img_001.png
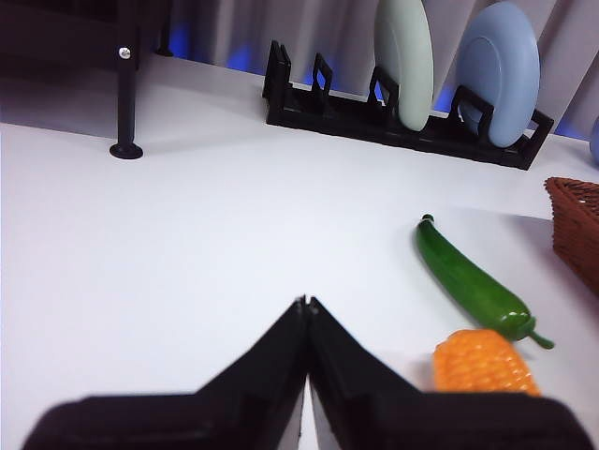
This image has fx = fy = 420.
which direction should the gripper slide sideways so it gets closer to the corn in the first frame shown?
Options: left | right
right
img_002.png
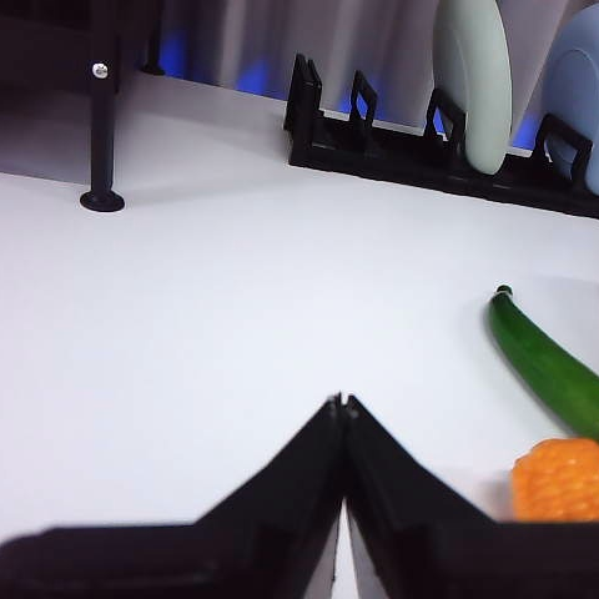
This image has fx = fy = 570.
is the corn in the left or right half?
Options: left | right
right
